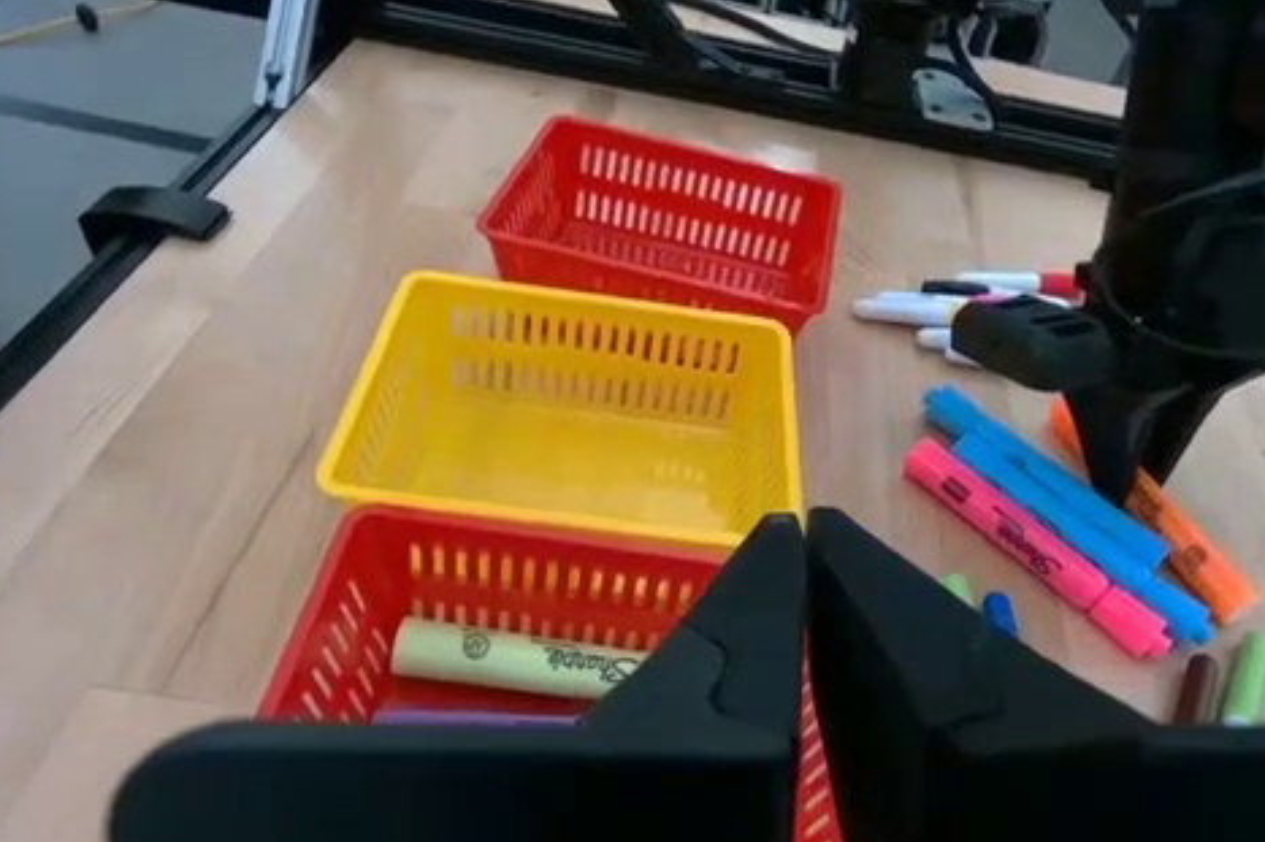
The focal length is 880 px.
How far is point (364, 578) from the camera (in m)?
0.261
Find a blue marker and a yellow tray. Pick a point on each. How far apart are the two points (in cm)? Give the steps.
Blue marker: at (954, 415), depth ~ 39.5 cm
Yellow tray: at (556, 407), depth ~ 37.4 cm
Offset in the image plane ~ 17.6 cm
Depth offset = 39.5 - 37.4 = 2.1 cm
Distance = sqrt(offset in the image plane**2 + depth offset**2) = sqrt(17.6**2 + 2.1**2) = 17.7 cm
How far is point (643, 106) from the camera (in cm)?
59.0
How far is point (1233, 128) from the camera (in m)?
0.294
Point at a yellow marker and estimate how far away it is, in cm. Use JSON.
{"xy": [442, 651], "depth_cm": 27.3}
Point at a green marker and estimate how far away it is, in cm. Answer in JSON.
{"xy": [1241, 702], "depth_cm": 31.8}
